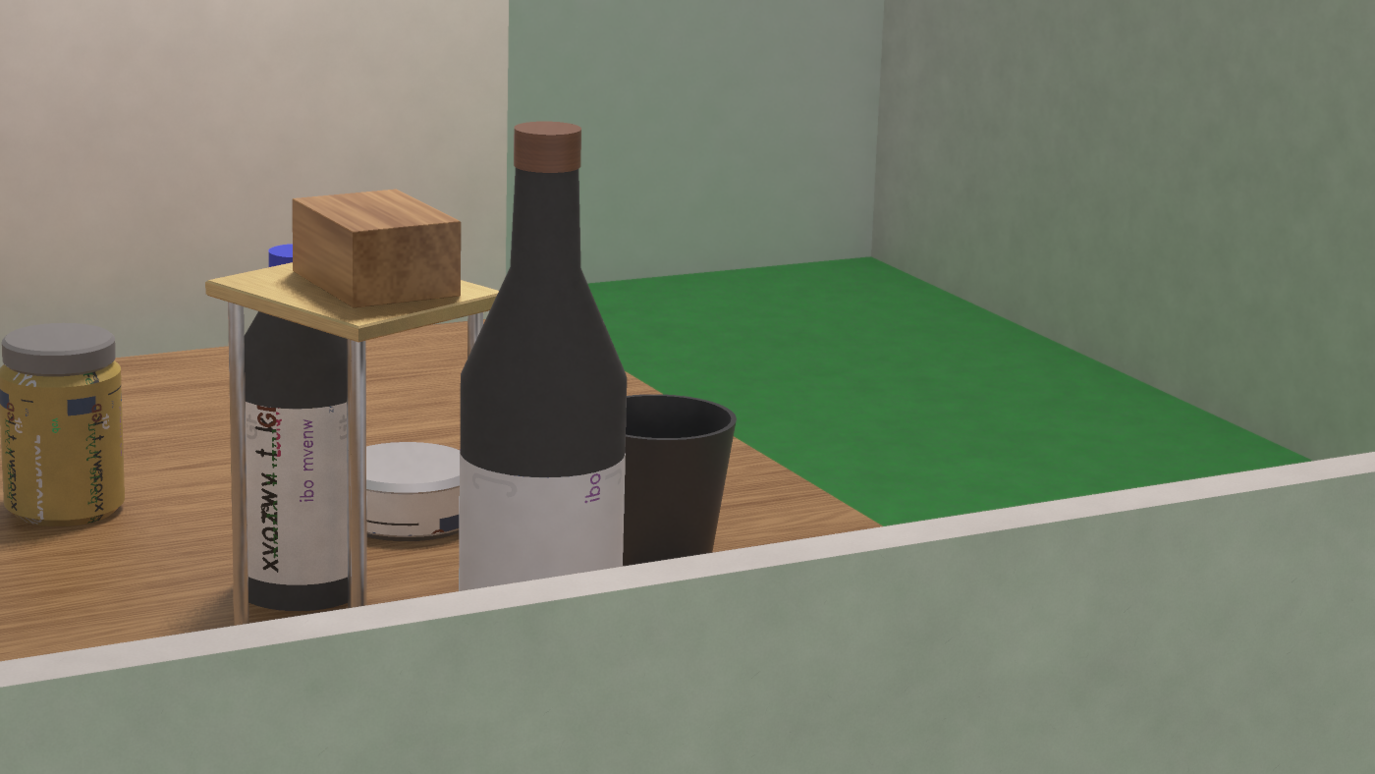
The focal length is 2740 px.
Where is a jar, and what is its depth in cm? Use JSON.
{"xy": [61, 424], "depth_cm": 155.4}
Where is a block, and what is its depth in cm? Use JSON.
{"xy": [376, 248], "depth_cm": 130.9}
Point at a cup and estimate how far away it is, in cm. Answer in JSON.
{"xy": [674, 475], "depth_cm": 147.6}
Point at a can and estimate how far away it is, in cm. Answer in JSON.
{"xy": [412, 491], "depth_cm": 155.9}
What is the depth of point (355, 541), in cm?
132.3
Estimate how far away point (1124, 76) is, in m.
4.971
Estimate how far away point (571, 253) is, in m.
1.221
